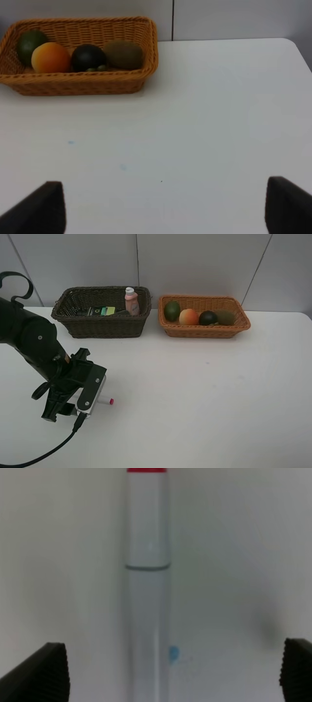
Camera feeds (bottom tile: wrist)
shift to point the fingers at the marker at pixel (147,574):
1 centimetre to the left, then 3 centimetres up
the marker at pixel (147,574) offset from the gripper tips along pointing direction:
1 centimetre
